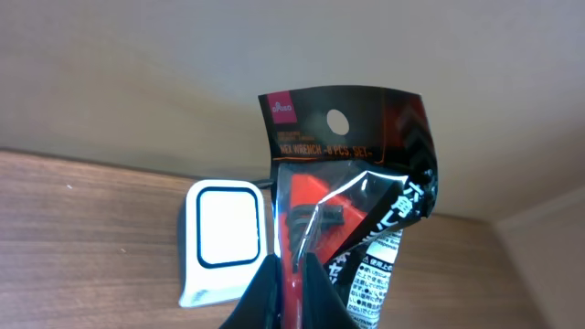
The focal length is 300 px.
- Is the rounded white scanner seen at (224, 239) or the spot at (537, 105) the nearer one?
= rounded white scanner seen at (224, 239)
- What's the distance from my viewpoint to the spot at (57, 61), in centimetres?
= 26.3
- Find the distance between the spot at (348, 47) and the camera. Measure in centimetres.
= 29.8
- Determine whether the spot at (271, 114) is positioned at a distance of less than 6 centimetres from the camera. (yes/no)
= No
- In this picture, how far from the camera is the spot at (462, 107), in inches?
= 15.8
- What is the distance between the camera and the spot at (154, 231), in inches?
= 13.8
